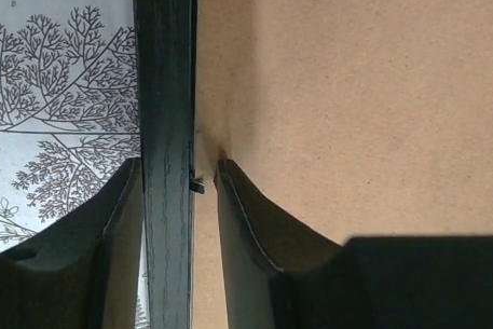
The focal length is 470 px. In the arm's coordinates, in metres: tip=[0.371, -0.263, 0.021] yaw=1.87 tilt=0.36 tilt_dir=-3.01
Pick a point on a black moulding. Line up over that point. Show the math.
Black moulding: pixel (164, 3)
Where the gripper would land: (184, 155)
Gap right in the picture ≈ -0.006 m
Gap up in the picture ≈ 0.050 m
Picture right, in the arm's axes = (cos(yaw), sin(yaw)) = (cos(1.87), sin(1.87)) = (-0.295, 0.956)
Picture up, in the arm's axes = (-sin(yaw), cos(yaw)) = (-0.956, -0.295)
Move = gap right * picture right + gap up * picture up = -0.006 * (-0.295, 0.956) + 0.050 * (-0.956, -0.295) = (-0.046, -0.020) m
Target = tip + move = (0.371, -0.263) + (-0.046, -0.020) = (0.325, -0.283) m
Length of the move = sqrt((-0.046)^2 + (-0.020)^2) = 0.050 m
Lined up before moving (within 0.02 m)? 0.050 >= 0.02, so no
